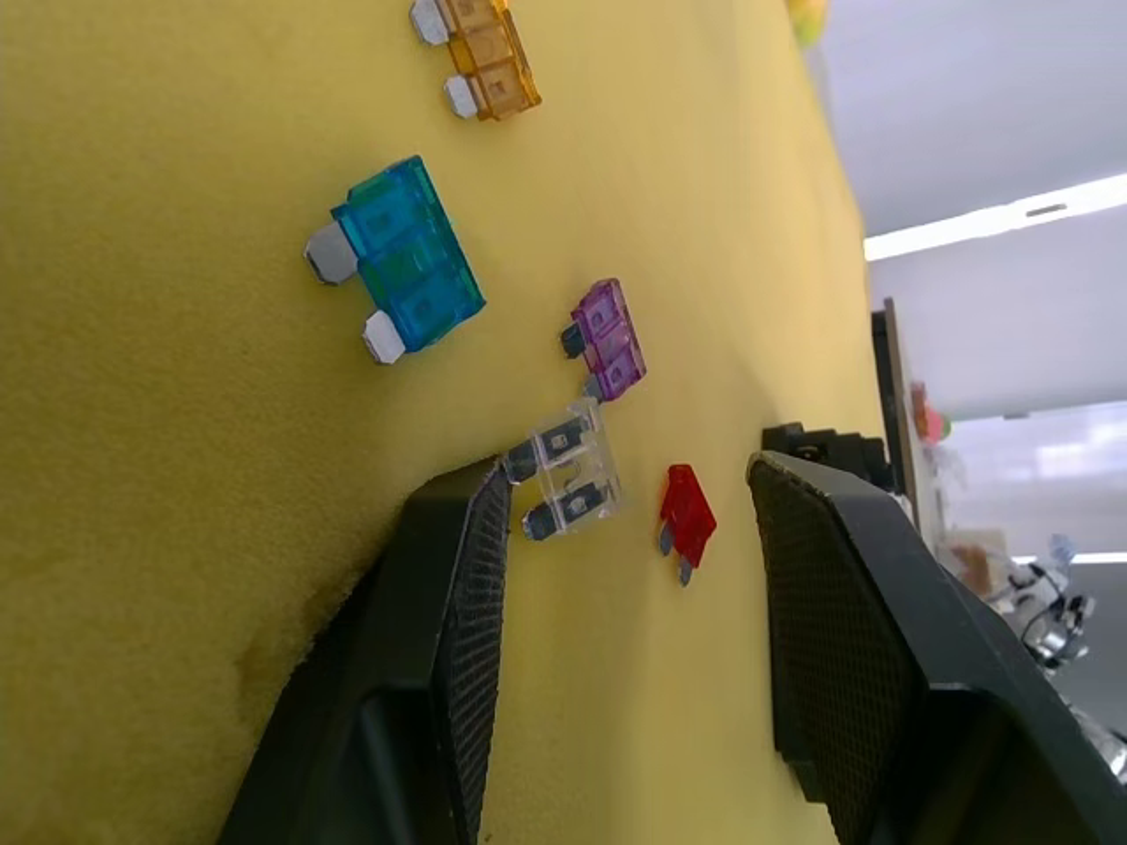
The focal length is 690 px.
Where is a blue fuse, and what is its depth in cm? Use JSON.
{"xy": [390, 236], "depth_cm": 7.8}
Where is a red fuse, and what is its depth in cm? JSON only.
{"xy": [687, 514], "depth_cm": 14.7}
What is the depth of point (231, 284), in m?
0.065
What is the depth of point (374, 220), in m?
0.076
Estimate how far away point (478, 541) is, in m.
0.073
